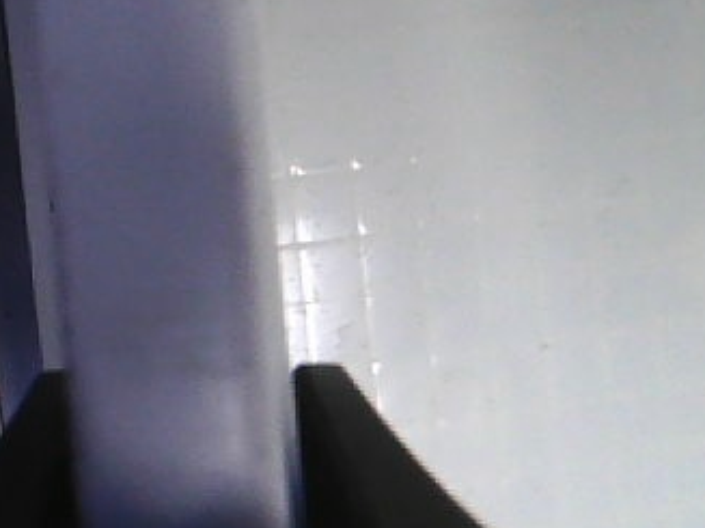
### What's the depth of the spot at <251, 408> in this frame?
9.1 centimeters.

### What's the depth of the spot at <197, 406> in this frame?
9.0 centimeters.

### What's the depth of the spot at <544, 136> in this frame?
31.1 centimeters.

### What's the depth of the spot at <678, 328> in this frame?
32.4 centimeters.

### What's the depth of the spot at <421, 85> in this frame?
30.1 centimeters.

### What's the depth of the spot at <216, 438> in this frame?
9.1 centimeters.

